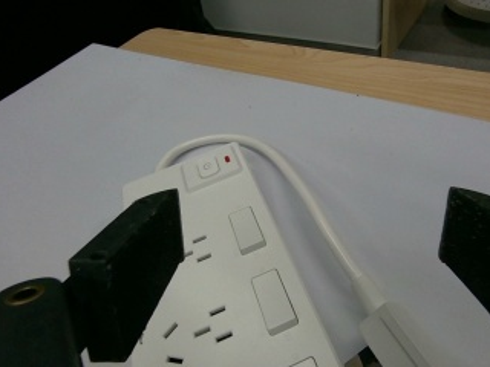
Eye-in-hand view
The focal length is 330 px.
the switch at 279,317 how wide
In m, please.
0.013 m
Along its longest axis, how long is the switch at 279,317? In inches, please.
1.1 in
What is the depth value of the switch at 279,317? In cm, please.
14.8 cm
